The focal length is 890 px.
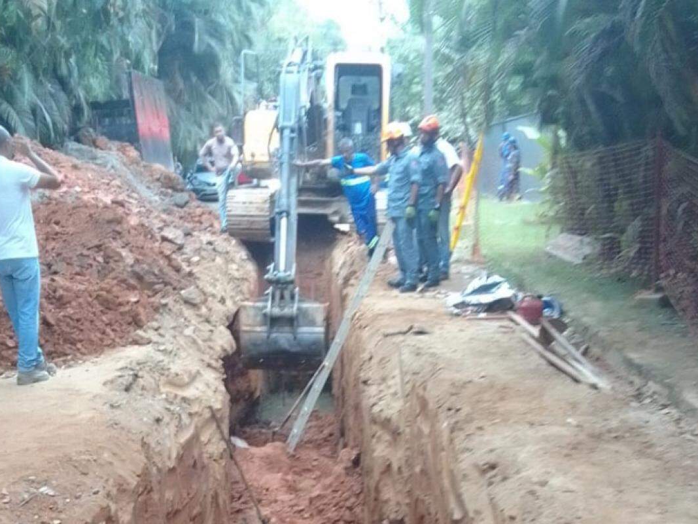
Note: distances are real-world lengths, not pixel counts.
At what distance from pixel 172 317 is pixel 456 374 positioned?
3.97 meters

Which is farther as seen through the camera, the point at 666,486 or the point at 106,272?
the point at 106,272

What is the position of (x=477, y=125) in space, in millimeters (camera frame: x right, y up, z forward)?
(1561, 1652, 10737)

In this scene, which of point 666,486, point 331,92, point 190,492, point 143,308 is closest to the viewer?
point 666,486

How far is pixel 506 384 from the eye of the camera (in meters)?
6.35

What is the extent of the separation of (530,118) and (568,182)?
2.73 meters

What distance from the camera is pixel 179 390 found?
8.01 metres

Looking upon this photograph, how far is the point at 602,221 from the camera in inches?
422

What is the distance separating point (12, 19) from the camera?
42.1ft

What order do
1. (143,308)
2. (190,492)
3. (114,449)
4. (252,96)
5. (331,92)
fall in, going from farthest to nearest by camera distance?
1. (252,96)
2. (331,92)
3. (143,308)
4. (190,492)
5. (114,449)

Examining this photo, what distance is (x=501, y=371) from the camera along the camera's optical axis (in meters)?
6.73

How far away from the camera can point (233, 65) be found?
27.2 metres

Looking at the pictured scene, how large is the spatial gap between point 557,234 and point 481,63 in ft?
13.9

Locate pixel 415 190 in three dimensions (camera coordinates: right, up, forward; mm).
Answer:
(733, 779, 9736)

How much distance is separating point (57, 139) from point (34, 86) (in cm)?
139

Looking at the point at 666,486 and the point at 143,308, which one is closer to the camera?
the point at 666,486

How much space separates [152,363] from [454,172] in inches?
162

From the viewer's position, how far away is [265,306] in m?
10.5

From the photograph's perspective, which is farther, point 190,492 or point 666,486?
point 190,492

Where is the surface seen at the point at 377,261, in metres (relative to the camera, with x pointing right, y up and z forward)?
(0.33, 0.01, 10.19)

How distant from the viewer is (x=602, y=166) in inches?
424

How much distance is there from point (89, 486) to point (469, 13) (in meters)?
6.54

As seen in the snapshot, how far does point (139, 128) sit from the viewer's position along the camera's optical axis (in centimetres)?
1973
